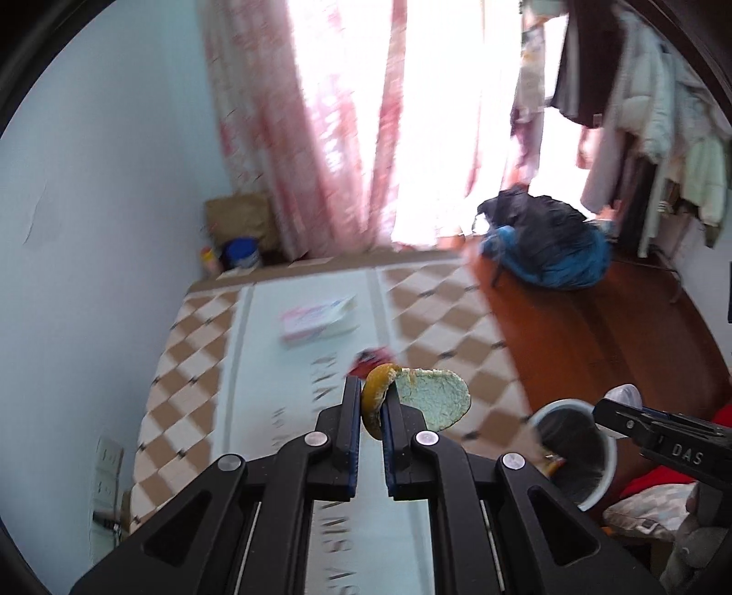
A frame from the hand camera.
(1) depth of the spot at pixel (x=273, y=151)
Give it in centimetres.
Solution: About 84.2 cm
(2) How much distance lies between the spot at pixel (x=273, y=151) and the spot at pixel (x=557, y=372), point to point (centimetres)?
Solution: About 125.2 cm
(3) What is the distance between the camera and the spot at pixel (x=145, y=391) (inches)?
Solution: About 24.1 in
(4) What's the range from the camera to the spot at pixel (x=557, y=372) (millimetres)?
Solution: About 785 mm
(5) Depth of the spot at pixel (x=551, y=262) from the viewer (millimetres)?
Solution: About 906 mm
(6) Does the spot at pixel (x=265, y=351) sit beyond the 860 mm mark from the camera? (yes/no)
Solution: No
